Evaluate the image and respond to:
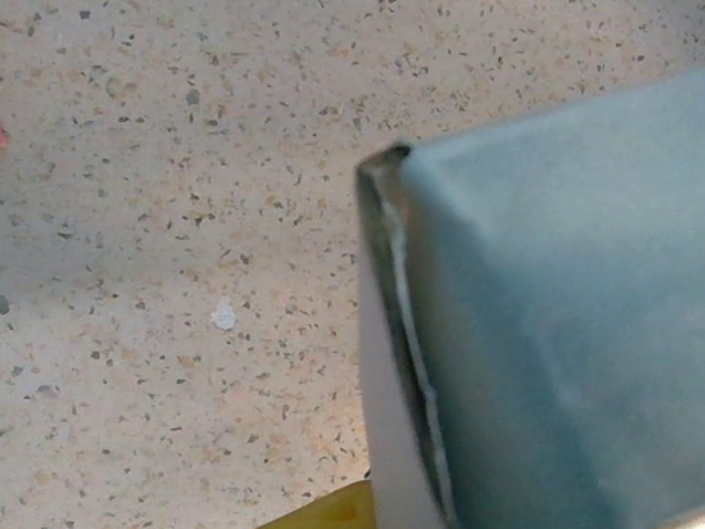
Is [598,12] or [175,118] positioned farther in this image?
[598,12]

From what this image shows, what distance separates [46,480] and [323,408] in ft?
0.283

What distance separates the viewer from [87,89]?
191mm

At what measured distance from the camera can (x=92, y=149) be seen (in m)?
0.190

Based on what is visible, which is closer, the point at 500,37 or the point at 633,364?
the point at 633,364

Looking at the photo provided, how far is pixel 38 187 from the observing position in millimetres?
186

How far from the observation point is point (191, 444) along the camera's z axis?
19.0 cm

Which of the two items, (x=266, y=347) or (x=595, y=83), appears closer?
(x=266, y=347)

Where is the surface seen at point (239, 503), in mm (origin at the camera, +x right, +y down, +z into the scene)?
(-37, 78, 192)

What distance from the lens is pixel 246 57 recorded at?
8.01 inches

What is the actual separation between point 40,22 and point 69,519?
15.0 cm

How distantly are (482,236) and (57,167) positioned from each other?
17.2 centimetres

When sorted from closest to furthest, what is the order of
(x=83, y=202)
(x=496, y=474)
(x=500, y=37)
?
(x=496, y=474) → (x=83, y=202) → (x=500, y=37)

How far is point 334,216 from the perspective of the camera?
206 mm

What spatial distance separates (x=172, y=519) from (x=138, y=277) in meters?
0.077

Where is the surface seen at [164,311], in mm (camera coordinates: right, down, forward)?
(-59, 15, 191)

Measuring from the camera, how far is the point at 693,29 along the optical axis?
24.9 centimetres

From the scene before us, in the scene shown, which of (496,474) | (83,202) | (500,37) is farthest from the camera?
(500,37)

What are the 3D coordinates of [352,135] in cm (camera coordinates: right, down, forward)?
(0.0, -4.4, 21.0)

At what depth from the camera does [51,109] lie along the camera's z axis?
0.617 feet

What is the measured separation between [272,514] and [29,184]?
0.419ft

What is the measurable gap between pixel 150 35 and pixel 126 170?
0.044 metres

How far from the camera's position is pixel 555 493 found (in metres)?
0.044
